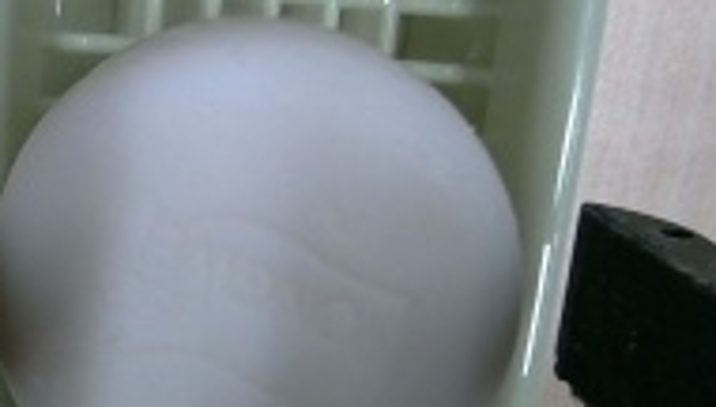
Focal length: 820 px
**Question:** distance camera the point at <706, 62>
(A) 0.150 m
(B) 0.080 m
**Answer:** (A)

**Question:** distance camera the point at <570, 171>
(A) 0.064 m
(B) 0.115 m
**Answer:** (B)

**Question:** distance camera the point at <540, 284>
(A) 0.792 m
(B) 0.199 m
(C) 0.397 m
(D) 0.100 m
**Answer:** (D)

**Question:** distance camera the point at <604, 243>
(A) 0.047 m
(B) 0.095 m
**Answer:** (B)

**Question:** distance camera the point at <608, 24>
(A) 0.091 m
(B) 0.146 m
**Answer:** (B)

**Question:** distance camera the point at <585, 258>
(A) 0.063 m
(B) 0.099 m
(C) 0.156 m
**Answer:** (B)

